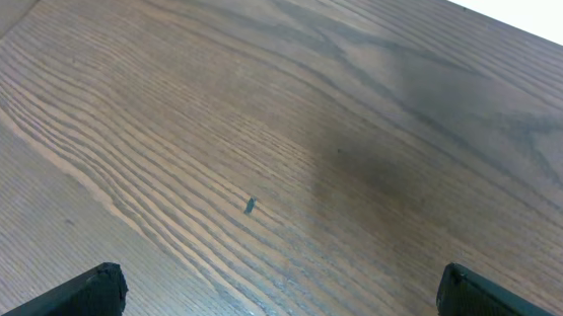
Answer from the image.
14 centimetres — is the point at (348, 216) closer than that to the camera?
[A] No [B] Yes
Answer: A
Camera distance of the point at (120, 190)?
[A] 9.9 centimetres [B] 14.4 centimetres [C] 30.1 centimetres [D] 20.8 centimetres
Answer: C
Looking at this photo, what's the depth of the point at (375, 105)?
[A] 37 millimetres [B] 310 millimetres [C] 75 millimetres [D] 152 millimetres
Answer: B
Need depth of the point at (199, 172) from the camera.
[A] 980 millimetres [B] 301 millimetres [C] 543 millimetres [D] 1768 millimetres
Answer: B
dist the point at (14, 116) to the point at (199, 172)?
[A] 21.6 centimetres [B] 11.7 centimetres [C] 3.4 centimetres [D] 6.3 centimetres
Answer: A
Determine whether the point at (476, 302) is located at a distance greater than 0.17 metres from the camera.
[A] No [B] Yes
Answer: A
